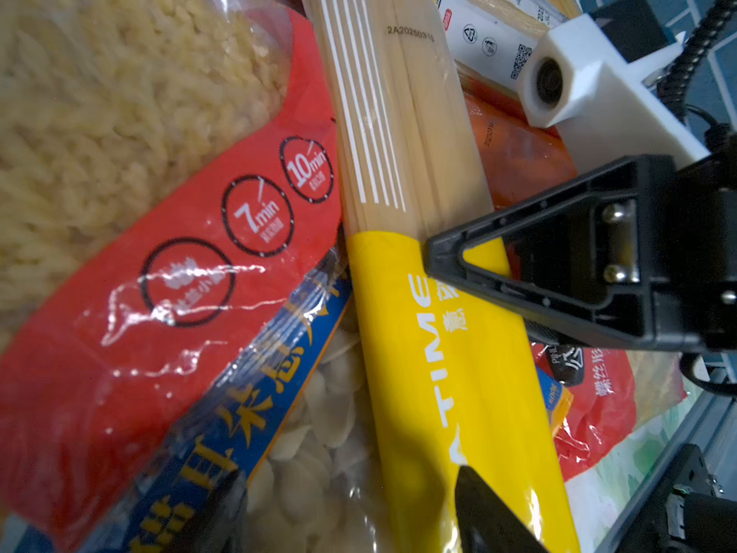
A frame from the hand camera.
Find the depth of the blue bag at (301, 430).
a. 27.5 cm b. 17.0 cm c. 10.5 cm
c
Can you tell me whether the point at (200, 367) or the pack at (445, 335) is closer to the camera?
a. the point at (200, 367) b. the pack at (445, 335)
a
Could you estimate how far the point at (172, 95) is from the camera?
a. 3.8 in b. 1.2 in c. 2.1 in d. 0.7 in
a
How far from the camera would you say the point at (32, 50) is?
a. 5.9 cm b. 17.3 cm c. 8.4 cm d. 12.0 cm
c
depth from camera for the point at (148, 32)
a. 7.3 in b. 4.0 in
b
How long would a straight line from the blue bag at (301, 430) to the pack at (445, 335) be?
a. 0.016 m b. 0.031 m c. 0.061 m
c
